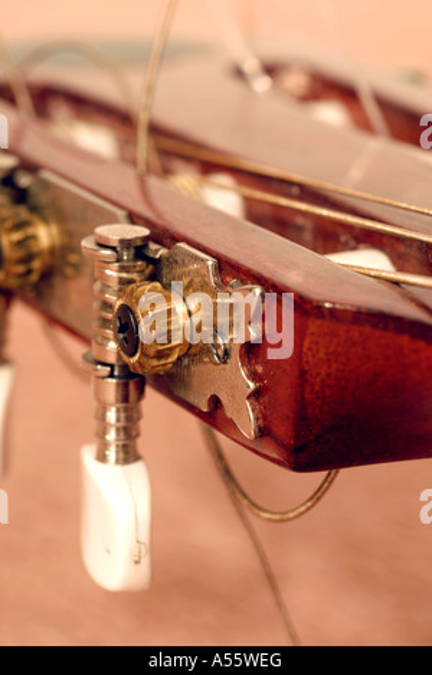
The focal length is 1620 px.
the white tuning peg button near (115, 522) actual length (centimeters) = 1.7
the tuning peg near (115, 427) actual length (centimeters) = 4.1
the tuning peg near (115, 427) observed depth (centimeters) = 18.5
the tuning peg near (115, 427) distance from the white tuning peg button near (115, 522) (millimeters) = 11
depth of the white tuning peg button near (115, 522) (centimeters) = 18.3
